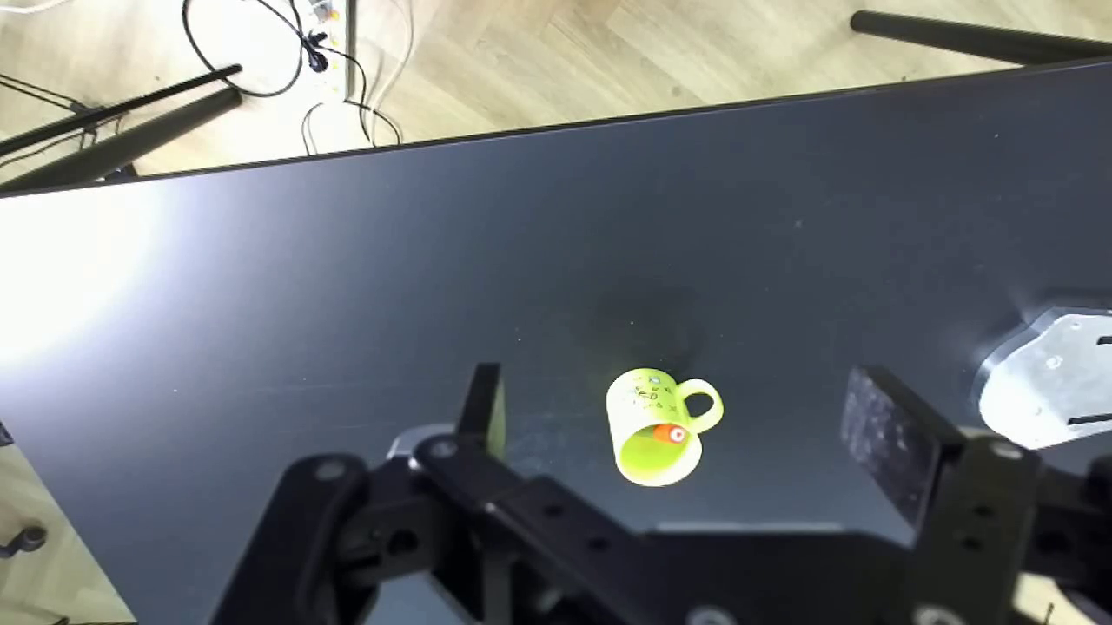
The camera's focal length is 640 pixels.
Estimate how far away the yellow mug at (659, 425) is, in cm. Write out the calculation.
Real span: about 11.9 cm
Opposite edges: (645, 485), (671, 377)
Span in the image = sqrt((671 - 645)^2 + (485 - 377)^2) = 111 px
Distance = focal length * real span / span in the image = 640 * 11.9 / 111 = 68.6 cm
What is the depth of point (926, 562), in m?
0.08
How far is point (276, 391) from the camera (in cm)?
70.0
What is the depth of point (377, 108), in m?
1.30
